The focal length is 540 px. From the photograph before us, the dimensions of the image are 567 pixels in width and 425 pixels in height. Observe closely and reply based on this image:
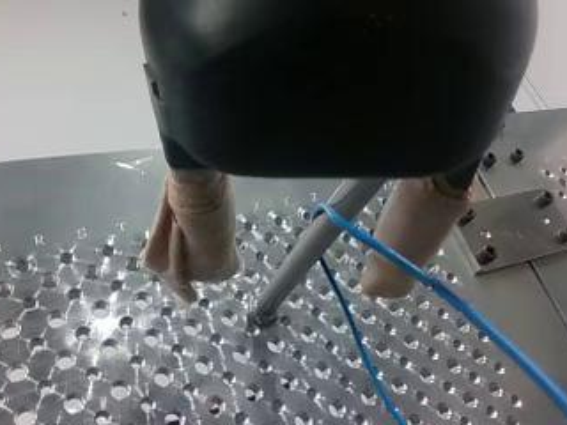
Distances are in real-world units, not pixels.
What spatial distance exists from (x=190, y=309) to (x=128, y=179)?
3.28 inches

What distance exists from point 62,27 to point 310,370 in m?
1.204

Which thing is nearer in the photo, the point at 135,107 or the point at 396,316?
the point at 396,316

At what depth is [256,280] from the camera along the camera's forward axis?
29.9 centimetres

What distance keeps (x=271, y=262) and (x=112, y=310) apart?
91 millimetres

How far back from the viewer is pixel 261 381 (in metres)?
0.268

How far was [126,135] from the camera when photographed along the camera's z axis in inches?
44.91

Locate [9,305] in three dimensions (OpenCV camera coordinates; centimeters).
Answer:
(-12.7, 4.3, 24.8)

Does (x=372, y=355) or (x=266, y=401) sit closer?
(x=266, y=401)

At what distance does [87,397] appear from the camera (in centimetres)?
23.9

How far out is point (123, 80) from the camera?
1219mm

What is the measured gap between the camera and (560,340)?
34.6cm

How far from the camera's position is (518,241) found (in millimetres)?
374

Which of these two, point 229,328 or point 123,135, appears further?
point 123,135

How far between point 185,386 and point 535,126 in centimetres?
36.3

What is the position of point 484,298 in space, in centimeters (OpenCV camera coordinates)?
(12.8, 5.5, 34.4)

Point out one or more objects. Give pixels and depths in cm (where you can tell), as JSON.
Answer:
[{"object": "small screwed plate", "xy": [516, 231], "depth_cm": 37.9}, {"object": "grey post", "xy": [312, 247], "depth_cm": 22.2}, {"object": "cable", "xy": [436, 287]}]

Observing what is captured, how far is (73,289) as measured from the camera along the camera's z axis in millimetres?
261
